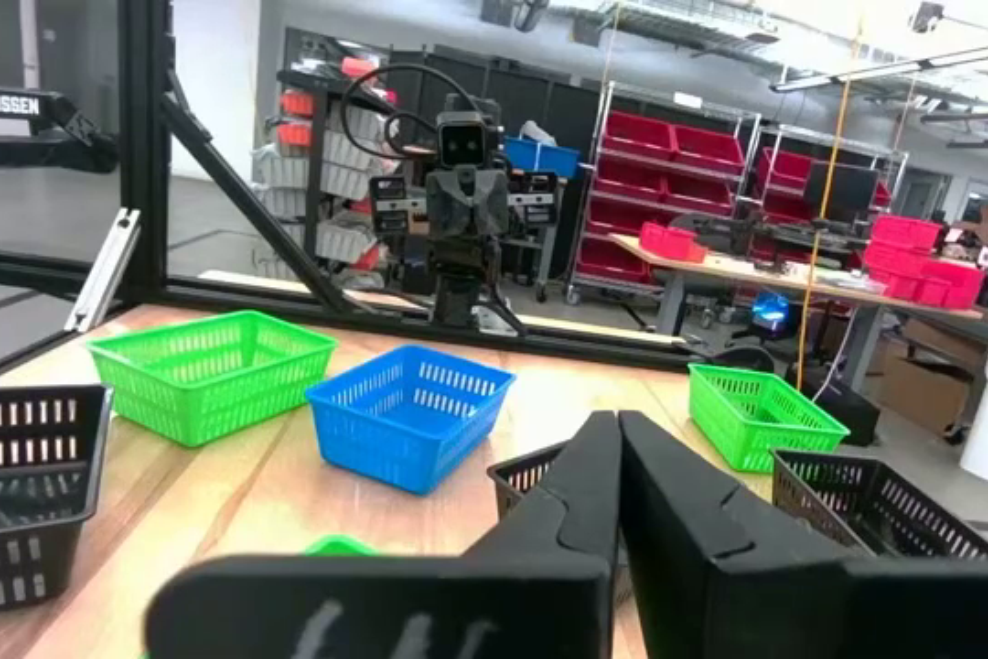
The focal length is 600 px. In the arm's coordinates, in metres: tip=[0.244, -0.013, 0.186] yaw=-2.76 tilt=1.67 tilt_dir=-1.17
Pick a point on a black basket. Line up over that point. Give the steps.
Black basket: pixel (35, 427)
Where the gripper would land: below the picture
Error right in the picture ≈ -0.309 m
Error up in the picture ≈ 0.233 m
Picture right, in the arm's axes = (cos(yaw), sin(yaw)) = (cos(-2.76), sin(-2.76)) = (-0.928, -0.372)
Picture up, in the arm's axes = (-sin(yaw), cos(yaw)) = (0.372, -0.928)
Move = error right × picture right + error up × picture up = -0.309 × (-0.928, -0.372) + 0.233 × (0.372, -0.928) = (0.373, -0.101) m
Goal = tip + move = (0.244, -0.013) + (0.373, -0.101) = (0.617, -0.114) m
Length of the move = √(0.373² + (-0.101)²) = 0.386 m
Already lined up (within 0.02 m)? 0.386 ≥ 0.02, so no
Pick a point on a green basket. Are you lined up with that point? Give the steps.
Green basket: pixel (182, 396)
Where the gripper would land: below the picture
Error right in the picture ≈ -0.245 m
Error up in the picture ≈ 0.274 m
Picture right, in the arm's axes = (cos(yaw), sin(yaw)) = (cos(-2.76), sin(-2.76)) = (-0.928, -0.372)
Picture up, in the arm's axes = (-sin(yaw), cos(yaw)) = (0.372, -0.928)
Move = error right × picture right + error up × picture up = -0.245 × (-0.928, -0.372) + 0.274 × (0.372, -0.928) = (0.329, -0.163) m
Goal = tip + move = (0.244, -0.013) + (0.329, -0.163) = (0.573, -0.176) m
Length of the move = √(0.329² + (-0.163)²) = 0.367 m
Lined up (within 0.02 m)? 0.367 ≥ 0.02, so no
